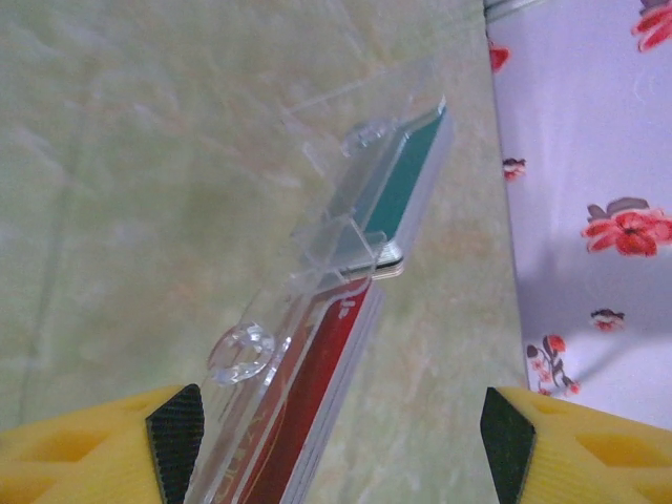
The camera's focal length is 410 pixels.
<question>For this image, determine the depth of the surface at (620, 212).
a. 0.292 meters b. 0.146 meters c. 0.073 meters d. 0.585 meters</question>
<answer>d</answer>
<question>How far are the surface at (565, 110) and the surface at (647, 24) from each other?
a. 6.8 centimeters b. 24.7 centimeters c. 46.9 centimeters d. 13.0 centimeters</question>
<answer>d</answer>
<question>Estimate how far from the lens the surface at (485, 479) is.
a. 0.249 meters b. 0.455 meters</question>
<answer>b</answer>
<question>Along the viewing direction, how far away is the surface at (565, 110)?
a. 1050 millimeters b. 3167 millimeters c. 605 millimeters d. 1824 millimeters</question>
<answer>c</answer>
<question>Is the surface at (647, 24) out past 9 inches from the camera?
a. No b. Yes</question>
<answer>b</answer>
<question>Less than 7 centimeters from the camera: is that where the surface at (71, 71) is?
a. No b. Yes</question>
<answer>a</answer>
